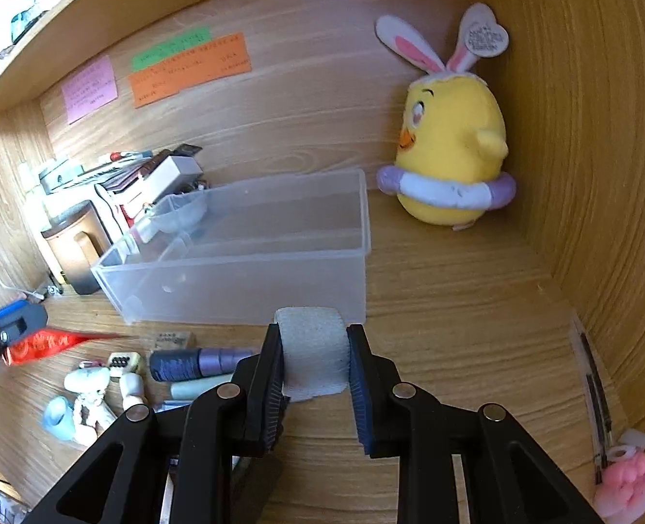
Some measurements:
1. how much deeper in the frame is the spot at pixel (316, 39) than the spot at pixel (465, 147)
0.074 metres
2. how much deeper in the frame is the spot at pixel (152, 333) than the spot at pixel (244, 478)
0.115 metres
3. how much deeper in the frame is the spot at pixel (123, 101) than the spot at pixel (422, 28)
0.071 metres
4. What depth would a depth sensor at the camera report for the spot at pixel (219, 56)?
0.330 metres
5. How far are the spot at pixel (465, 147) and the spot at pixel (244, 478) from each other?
0.314 metres
